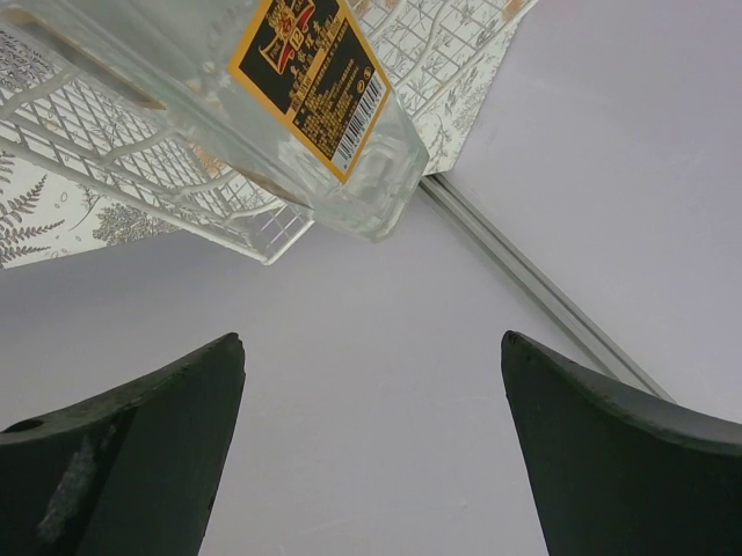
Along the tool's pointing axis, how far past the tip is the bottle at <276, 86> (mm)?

The bottle at <276, 86> is 53 millimetres ahead.

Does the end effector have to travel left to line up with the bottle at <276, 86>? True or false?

True.

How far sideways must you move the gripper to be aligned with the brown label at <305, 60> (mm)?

For the brown label at <305, 60>: 20 millimetres left.

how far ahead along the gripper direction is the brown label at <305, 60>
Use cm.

About 6.3 centimetres along the axis.

